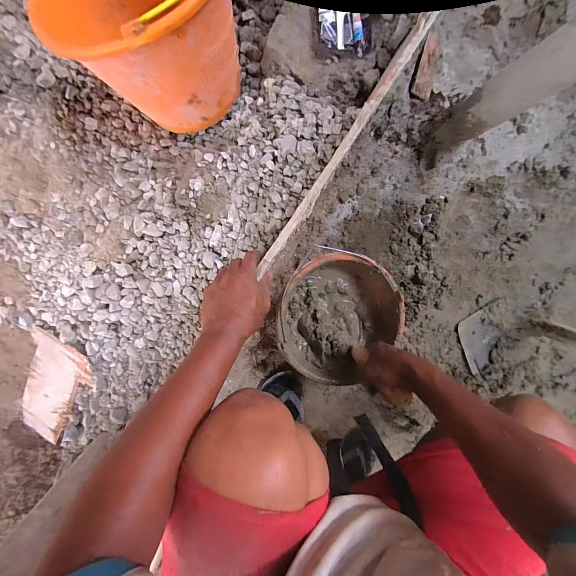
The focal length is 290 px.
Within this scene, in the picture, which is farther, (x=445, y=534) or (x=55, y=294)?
(x=55, y=294)

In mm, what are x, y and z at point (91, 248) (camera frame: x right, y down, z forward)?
(-416, -83, 613)

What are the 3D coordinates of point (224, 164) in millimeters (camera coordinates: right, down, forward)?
(-116, -225, 527)

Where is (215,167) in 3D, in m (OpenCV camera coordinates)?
(-0.133, -0.220, 0.530)

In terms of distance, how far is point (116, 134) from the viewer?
62.7 centimetres

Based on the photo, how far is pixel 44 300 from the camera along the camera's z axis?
2.230ft

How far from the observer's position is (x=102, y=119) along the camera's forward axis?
0.633m

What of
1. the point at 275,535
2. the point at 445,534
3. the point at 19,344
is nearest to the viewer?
the point at 275,535

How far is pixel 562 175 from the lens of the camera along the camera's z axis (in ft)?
2.582

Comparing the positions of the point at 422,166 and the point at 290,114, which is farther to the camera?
the point at 422,166

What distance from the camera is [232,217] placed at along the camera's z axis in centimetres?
51.1

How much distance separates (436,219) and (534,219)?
287mm

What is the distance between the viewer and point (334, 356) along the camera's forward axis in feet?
1.922

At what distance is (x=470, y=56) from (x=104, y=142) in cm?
90.0

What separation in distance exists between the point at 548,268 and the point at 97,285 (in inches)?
44.92

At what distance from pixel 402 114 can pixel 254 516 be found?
31.48 inches

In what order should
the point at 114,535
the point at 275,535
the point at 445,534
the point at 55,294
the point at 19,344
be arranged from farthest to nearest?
the point at 19,344 > the point at 55,294 > the point at 445,534 > the point at 275,535 > the point at 114,535

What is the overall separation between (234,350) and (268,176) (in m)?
0.306

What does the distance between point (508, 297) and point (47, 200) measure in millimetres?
1136

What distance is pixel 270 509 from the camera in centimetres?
22.9

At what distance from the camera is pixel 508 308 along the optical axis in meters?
0.779

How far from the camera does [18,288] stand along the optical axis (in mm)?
683

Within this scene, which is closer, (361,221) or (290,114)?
(290,114)
